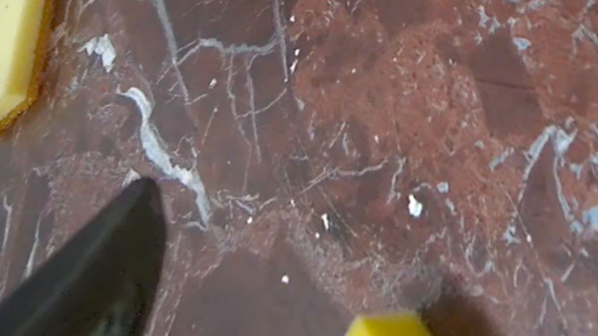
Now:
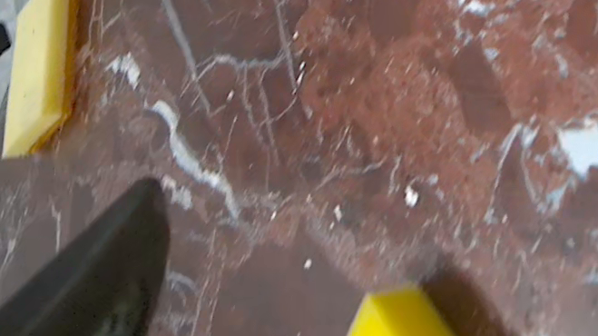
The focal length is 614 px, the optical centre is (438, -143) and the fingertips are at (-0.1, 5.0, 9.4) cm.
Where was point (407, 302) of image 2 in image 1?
[402, 332]
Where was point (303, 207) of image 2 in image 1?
[285, 212]
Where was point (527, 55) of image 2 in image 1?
[566, 47]
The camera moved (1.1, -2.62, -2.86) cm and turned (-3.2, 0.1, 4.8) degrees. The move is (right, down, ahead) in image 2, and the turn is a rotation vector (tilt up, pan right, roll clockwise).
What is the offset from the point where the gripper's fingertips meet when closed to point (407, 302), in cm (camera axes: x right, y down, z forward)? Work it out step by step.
In image 1: (402, 332)
Lens distortion: small
With the camera's turn undone = (402, 332) rotated by (3.2, -0.1, -4.8) degrees = (439, 281)
Shift in x = 439 - 407 = 32 px
Pixels from centre = 439 - 438 = 1 px
Depth = (focal length * move right - pixels from centre * move ahead) / shift = (614 * 1.1 - 1 * (-2.86)) / 32 = (675.4 - (-2.86)) / 32 = 678.26 / 32 = 21.2 cm
Right of the camera: about -1.0 cm
Down from the camera: about 14.4 cm
From the fingertips = (right, down, depth) - fingertips = (-1.0, 14.4, 21.2) - (-0.1, 5.0, 9.4) = (-0.9, 9.4, 11.8) cm
Would the fingertips close on that exact spot? no
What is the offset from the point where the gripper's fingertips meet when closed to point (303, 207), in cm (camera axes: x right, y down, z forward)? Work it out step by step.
In image 1: (285, 212)
Lens distortion: small, but non-square pixels can throw off triangulation
Depth by eye: about 27.2 cm
Right of the camera: about -6.0 cm
Down from the camera: about 14.5 cm
From the fingertips = (right, down, depth) - fingertips = (-6.0, 14.5, 27.2) - (-0.1, 5.0, 9.4) = (-5.9, 9.5, 17.8) cm
Would the fingertips close on that exact spot? no
